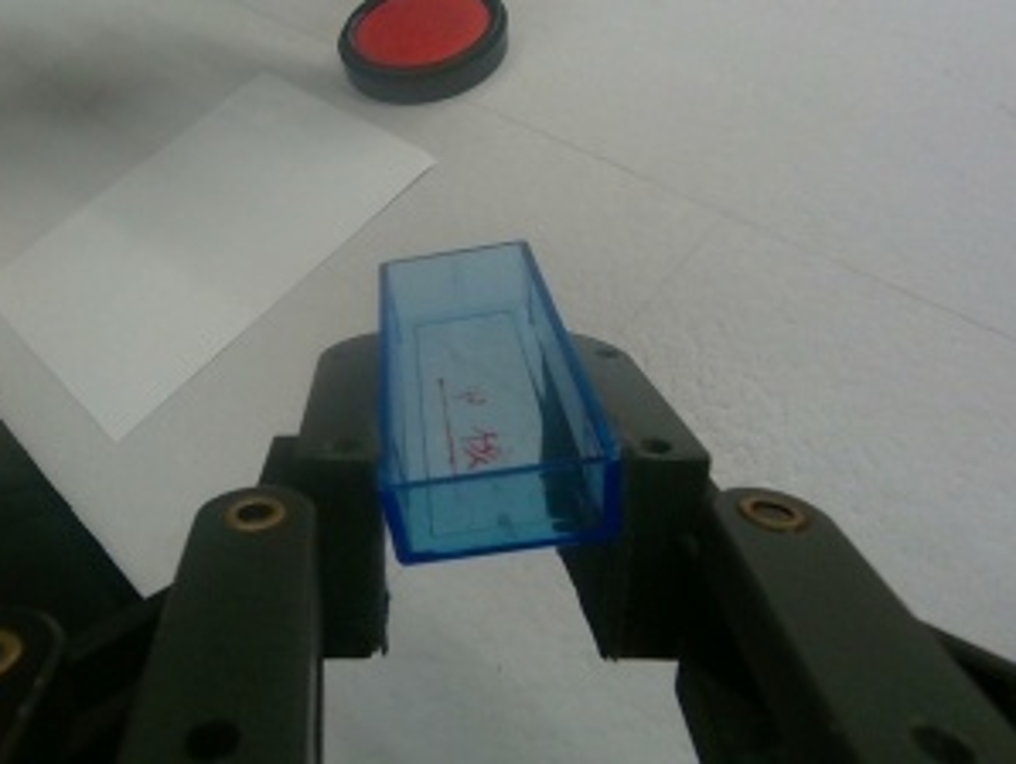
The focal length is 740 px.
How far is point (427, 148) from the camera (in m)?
0.274
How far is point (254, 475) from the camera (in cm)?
21.1
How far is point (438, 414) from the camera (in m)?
0.087
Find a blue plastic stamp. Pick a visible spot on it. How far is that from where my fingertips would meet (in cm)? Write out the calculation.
Where the fingertips would meet: at (459, 396), depth: about 11.2 cm
Blue plastic stamp: at (499, 448), depth: about 8.1 cm
Forward = object depth - fingertip depth = 8.1 - 11.2 = -3.1 cm
Right of the fingertips: about 0.2 cm
Down from the fingertips: about 0.4 cm
Distance = sqrt(forward^2 + right^2 + down^2) = sqrt((-3.1)^2 + 0.2^2 + 0.4^2) = 3.1 cm
